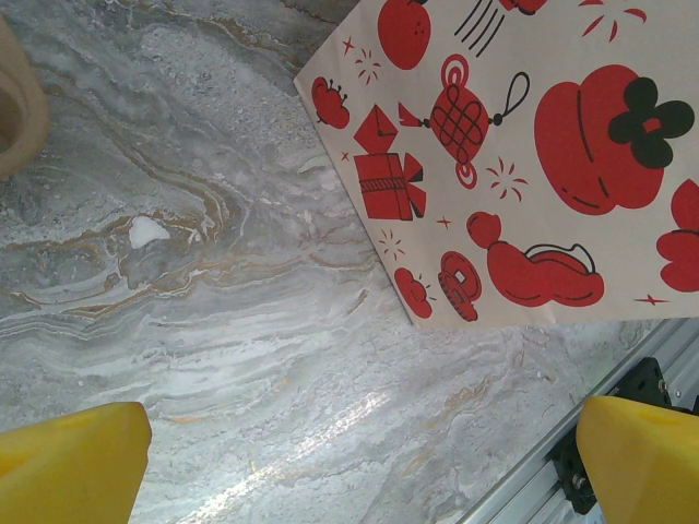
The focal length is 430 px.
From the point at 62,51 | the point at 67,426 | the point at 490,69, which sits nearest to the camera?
the point at 67,426

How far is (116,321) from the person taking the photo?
0.786ft

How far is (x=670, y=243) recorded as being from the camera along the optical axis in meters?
0.163

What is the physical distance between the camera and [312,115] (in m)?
0.309

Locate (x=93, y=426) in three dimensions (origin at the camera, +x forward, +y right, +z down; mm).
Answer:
(78, -48, 30)

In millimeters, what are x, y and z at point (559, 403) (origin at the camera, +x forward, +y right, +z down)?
(414, 199, 137)

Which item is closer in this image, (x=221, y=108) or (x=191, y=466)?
(x=191, y=466)

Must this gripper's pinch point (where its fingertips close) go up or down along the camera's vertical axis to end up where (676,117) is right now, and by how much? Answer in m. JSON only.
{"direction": "up", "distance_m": 0.084}

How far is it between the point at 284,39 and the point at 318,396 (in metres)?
0.257

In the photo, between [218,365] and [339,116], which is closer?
[218,365]

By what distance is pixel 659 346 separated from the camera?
0.513 m

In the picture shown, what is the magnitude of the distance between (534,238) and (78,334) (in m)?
0.244

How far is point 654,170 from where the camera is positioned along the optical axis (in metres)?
0.155

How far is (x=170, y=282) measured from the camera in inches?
10.06

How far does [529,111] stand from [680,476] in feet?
0.507

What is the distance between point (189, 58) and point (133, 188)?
0.095 meters

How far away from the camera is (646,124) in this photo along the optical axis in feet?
0.496

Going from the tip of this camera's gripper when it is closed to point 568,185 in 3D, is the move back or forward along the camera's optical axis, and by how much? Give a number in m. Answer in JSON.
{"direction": "forward", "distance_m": 0.090}

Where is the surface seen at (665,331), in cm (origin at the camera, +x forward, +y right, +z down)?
(52.4, 38.4, 8.5)

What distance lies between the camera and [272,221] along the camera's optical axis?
0.291m

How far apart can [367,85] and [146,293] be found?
0.584ft

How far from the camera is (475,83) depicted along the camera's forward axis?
19.7 centimetres

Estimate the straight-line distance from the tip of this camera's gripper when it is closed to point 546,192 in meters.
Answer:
0.148

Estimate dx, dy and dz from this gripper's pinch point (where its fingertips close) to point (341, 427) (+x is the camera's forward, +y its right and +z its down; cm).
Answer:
(20.6, -1.1, 8.0)

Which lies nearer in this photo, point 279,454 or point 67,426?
point 67,426

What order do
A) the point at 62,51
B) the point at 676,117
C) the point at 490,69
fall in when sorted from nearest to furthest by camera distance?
1. the point at 676,117
2. the point at 490,69
3. the point at 62,51

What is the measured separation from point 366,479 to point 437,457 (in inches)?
2.56
